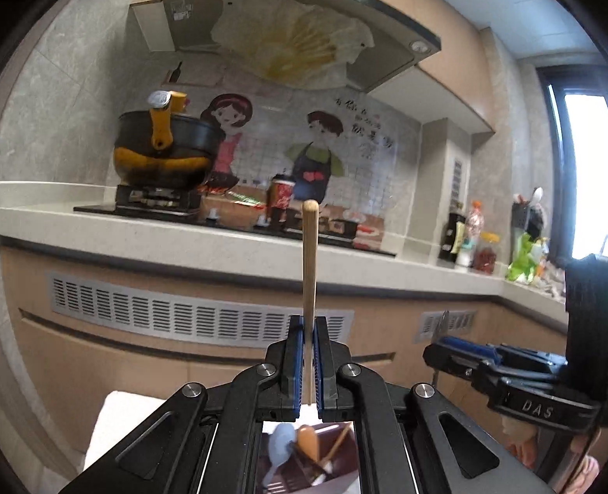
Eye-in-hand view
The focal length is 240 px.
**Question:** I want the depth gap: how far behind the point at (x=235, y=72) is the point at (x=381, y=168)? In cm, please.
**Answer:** About 26.4 centimeters further away.

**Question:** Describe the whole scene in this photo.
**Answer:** This is a kitchen seen through a wide-angle camera, with a gripper in the foreground holding an upright wooden stick. Behind it is a long pale counter with a pan on a stove, and cartoon figures decorate the tiled wall. Bottles and jars stand toward the right near a window, and an open container of utensils sits below the gripper.

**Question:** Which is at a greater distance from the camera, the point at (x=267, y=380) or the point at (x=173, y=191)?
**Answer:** The point at (x=173, y=191) is further.

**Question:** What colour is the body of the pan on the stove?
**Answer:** The body of the pan is mostly black.

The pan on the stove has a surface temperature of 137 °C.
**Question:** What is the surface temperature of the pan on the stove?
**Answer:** The surface temperature of the pan is 137 °C.

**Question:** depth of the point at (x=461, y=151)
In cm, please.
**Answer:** About 92.1 centimeters.

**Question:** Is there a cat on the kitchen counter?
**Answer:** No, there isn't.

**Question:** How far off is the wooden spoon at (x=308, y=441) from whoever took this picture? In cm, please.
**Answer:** Somewhere near 23.3 centimeters.

